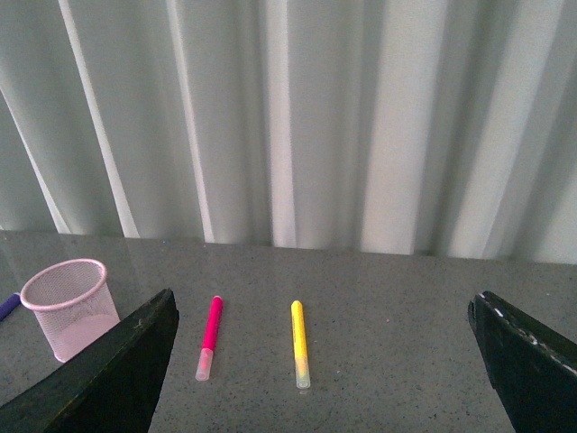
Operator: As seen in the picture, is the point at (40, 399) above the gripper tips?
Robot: no
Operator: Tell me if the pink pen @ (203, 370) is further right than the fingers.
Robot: no
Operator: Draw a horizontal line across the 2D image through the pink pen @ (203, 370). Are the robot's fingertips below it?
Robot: no
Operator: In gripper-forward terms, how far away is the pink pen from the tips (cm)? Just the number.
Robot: 20.1
